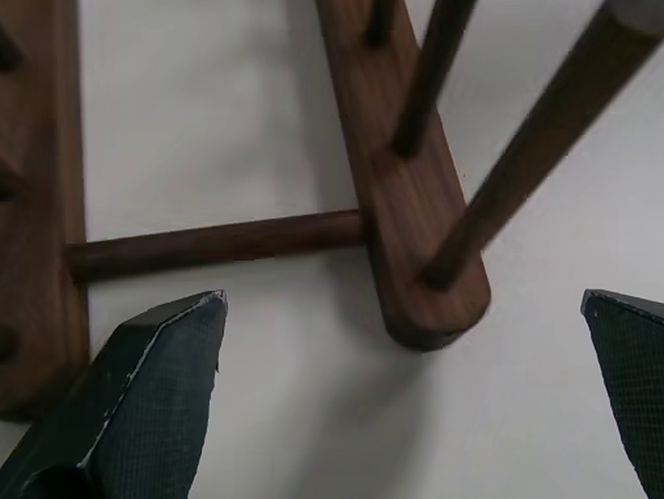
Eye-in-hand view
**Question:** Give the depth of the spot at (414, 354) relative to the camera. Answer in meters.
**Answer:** Somewhere near 0.127m.

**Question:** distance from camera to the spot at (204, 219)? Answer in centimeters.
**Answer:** Around 13.8cm.

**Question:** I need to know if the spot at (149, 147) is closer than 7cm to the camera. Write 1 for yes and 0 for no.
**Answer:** 0

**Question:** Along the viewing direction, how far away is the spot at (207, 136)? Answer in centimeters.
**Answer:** Around 14.8cm.

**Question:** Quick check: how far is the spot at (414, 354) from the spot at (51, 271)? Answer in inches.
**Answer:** It's about 3.3in.

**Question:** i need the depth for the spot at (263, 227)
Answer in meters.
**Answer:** Roughly 0.127m.

